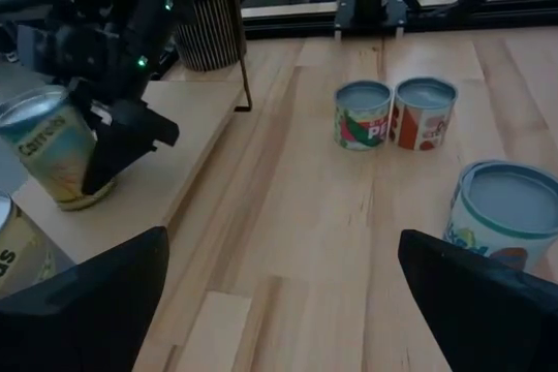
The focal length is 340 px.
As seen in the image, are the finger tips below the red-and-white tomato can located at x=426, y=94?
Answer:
yes
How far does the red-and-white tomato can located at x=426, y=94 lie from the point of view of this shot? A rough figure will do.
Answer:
about 0.37 m
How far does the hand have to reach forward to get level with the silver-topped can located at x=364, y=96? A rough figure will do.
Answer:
about 0.30 m
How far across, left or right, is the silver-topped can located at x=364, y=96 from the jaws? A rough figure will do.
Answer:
0.11 m to the right
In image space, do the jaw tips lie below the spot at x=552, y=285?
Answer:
no
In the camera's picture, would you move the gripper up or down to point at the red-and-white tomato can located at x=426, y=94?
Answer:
up
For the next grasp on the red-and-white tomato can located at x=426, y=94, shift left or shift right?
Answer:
right
